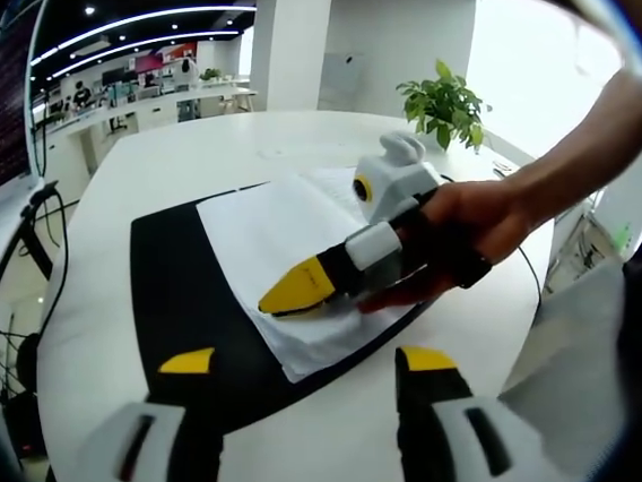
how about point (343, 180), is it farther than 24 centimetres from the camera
yep
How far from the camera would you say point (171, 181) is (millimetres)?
383 millimetres from the camera.
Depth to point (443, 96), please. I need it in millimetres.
That's 712 millimetres.
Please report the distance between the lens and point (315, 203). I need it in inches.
About 14.1 inches.
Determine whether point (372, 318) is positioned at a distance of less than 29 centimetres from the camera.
yep
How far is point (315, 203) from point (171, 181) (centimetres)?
That's roughly 28.6 centimetres.
